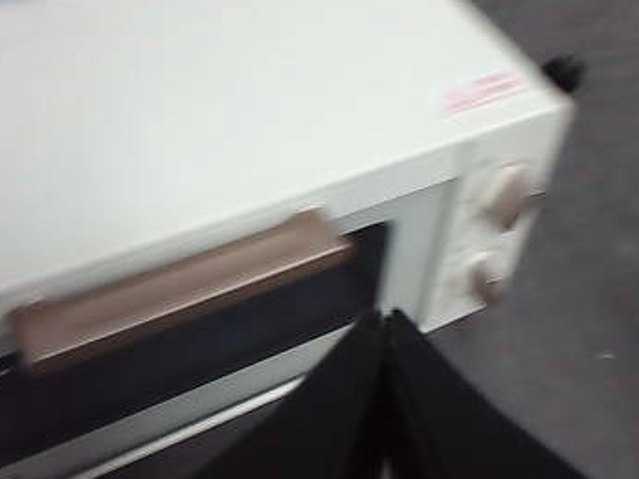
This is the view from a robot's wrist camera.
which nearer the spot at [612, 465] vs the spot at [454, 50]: spot at [454, 50]
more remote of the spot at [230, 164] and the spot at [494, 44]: spot at [494, 44]
